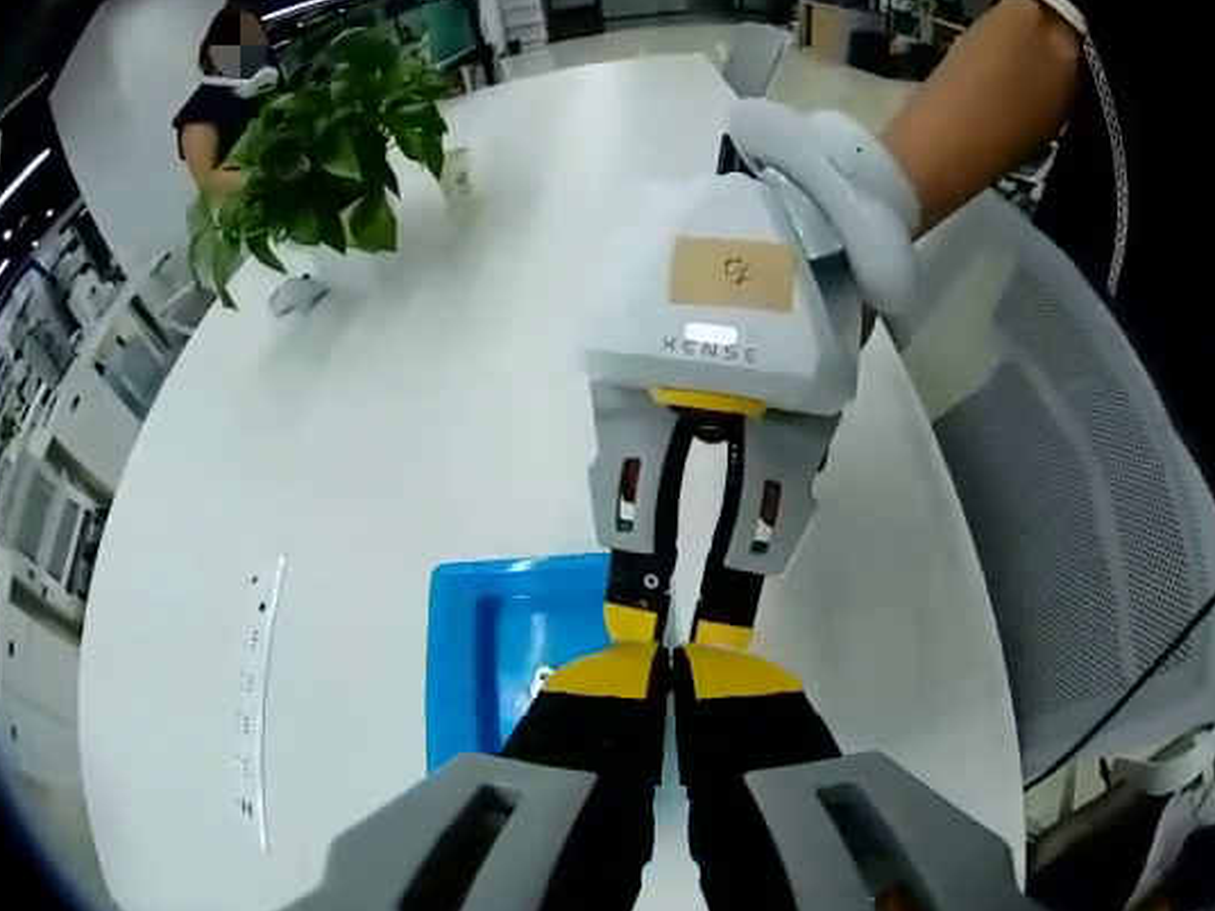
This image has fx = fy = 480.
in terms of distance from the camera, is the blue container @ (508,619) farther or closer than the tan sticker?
Farther
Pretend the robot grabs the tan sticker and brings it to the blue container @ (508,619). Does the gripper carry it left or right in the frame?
Left
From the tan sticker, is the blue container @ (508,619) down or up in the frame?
Down
